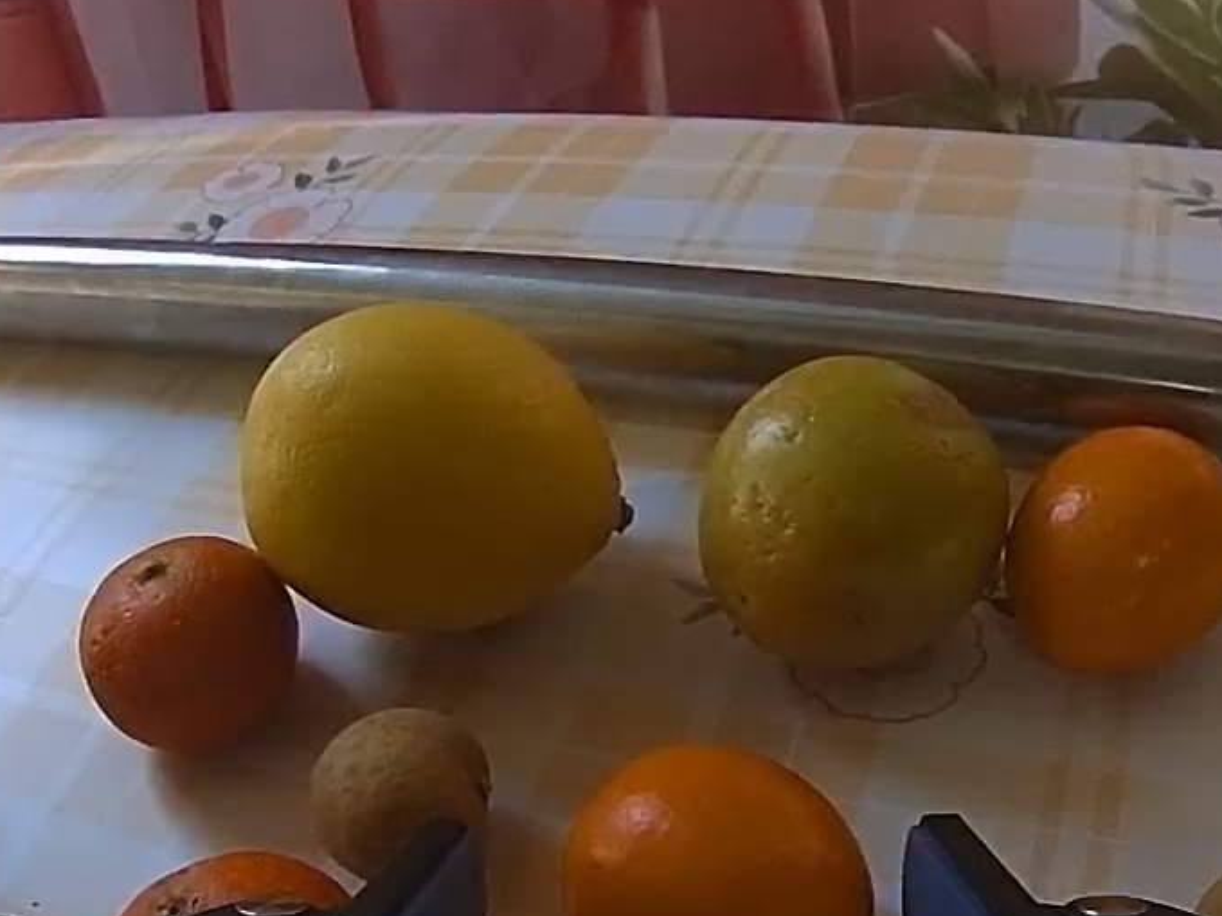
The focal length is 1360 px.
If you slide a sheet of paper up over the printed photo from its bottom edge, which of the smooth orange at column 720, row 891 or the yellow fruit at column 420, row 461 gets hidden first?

the smooth orange

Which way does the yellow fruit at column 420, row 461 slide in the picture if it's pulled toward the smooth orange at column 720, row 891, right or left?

right

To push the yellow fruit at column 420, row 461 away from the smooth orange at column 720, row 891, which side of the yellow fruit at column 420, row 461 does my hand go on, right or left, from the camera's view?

right

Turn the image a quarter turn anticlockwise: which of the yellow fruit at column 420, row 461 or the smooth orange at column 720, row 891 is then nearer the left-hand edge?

the yellow fruit

